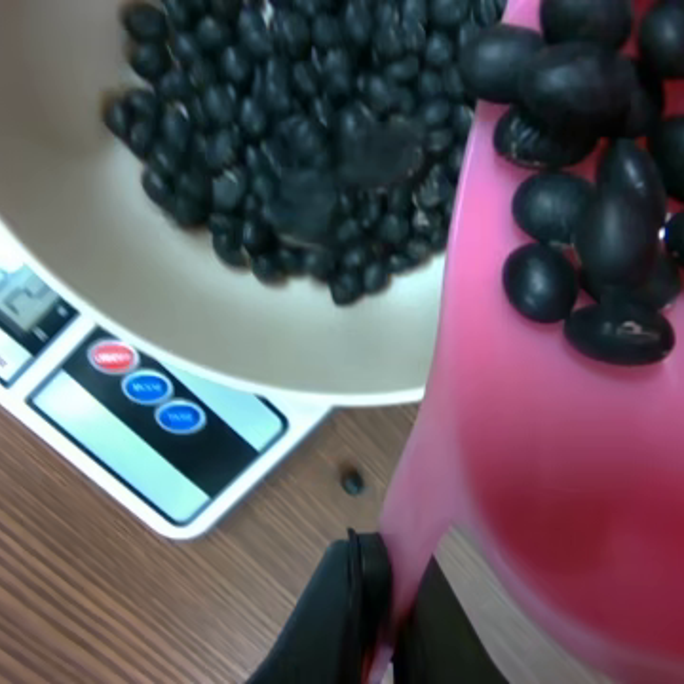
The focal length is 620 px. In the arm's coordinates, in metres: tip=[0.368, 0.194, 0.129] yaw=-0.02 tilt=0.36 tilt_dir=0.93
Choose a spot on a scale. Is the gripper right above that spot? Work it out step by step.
Scale: pixel (173, 439)
Where the gripper would land: (308, 397)
Offset right in the image ≈ -0.045 m
Offset up in the image ≈ -0.014 m
Image right, in the arm's axes = (cos(yaw), sin(yaw)) = (cos(-0.02), sin(-0.02)) = (1.000, -0.020)
Image up, in the arm's axes = (-sin(yaw), cos(yaw)) = (0.020, 1.000)
Move = offset right * image right + offset up * image up = -0.045 * (1.000, -0.020) + (-0.014) * (0.020, 1.000) = (-0.045, -0.013) m
New position = tip + move = (0.368, 0.194) + (-0.045, -0.013) = (0.323, 0.181) m
Distance to move = sqrt((-0.045)^2 + (-0.013)^2) = 0.047 m
Lined up (within 0.02 m)? 0.047 >= 0.02, so no
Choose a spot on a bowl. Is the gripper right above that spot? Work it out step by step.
Bowl: pixel (10, 63)
Where the gripper would land: (308, 397)
Offset right in the image ≈ -0.069 m
Offset up in the image ≈ 0.089 m
Image right, in the arm's axes = (cos(yaw), sin(yaw)) = (cos(-0.02), sin(-0.02)) = (1.000, -0.020)
Image up, in the arm's axes = (-sin(yaw), cos(yaw)) = (0.020, 1.000)
Move = offset right * image right + offset up * image up = -0.069 * (1.000, -0.020) + 0.089 * (0.020, 1.000) = (-0.067, 0.090) m
New position = tip + move = (0.368, 0.194) + (-0.067, 0.090) = (0.301, 0.284) m
Distance to move = sqrt((-0.067)^2 + 0.090^2) = 0.112 m
Lined up (within 0.02 m)? 0.112 >= 0.02, so no
